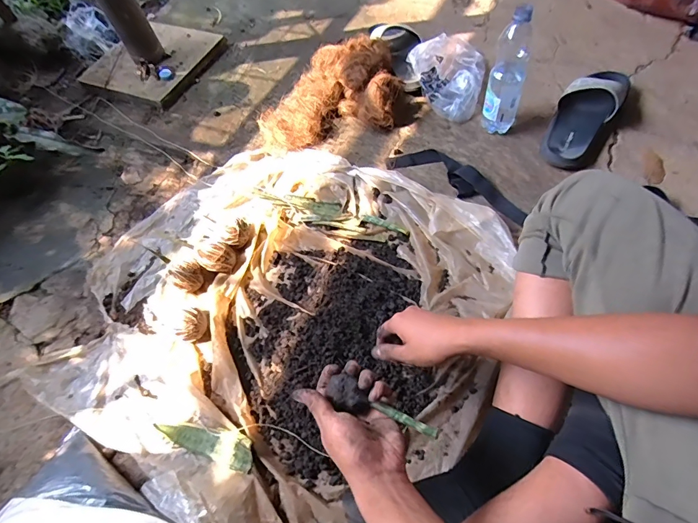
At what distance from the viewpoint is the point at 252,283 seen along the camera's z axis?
75.1 centimetres

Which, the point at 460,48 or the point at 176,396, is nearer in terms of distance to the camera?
the point at 176,396

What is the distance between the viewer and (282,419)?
0.62 m

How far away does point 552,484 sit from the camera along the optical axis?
1.409 feet

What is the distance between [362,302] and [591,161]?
547 mm

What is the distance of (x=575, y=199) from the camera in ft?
1.70

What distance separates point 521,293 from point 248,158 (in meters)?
0.63

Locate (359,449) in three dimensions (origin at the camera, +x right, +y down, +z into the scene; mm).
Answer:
(11, 183, 391)

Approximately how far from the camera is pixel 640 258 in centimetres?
45.2

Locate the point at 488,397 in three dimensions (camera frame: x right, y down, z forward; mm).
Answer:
(205, 199, 586)

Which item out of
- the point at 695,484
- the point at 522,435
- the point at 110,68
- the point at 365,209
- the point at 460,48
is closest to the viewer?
the point at 695,484

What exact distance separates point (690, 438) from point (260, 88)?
1074 millimetres

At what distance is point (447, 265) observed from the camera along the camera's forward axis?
71.9cm

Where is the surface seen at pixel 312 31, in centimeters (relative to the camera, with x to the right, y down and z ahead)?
(-10.7, -68.0, 118.6)

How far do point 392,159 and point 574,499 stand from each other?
2.175 feet

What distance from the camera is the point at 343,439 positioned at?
39.4cm

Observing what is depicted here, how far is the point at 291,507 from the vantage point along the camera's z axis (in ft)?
1.83

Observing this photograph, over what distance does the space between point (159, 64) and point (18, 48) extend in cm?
44.4

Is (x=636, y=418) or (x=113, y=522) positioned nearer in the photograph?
(x=636, y=418)

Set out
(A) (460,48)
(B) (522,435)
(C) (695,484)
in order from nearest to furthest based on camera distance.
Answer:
1. (C) (695,484)
2. (B) (522,435)
3. (A) (460,48)

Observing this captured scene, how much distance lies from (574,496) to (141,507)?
21.63 inches

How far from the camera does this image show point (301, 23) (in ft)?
3.95

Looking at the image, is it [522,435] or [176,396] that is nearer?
[522,435]
